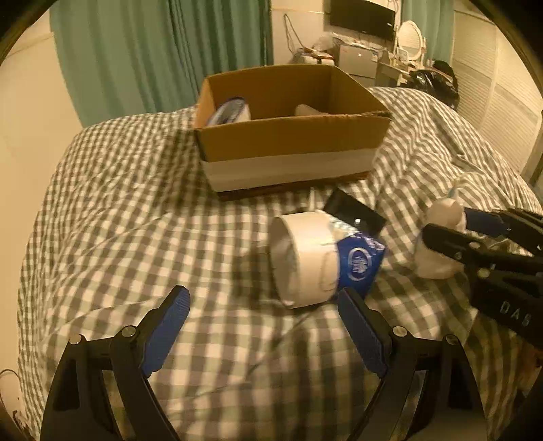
For this photo, is the point at (342, 360) or the point at (416, 140) closer to the camera? -> point at (342, 360)
For this photo, is the point at (304, 137) or the point at (210, 330) closer to the camera? -> point at (210, 330)
Tell me how far into the scene the point at (256, 246) sits, measured from the camera. [millimeters] No need to be exact. -> 218
How far is the point at (96, 213) from me, looking through this camera (millimeters)? No need to be exact. -> 211
distance the point at (342, 360) and the point at (398, 225)
[millimeters] No need to be exact. -> 169
Please tell me the depth of the point at (398, 225) as seen from the camera. [millimeters] No need to be exact. -> 206
From the point at (210, 330), how far is the point at (96, 213) (millimeters)? No need to be exact. -> 221
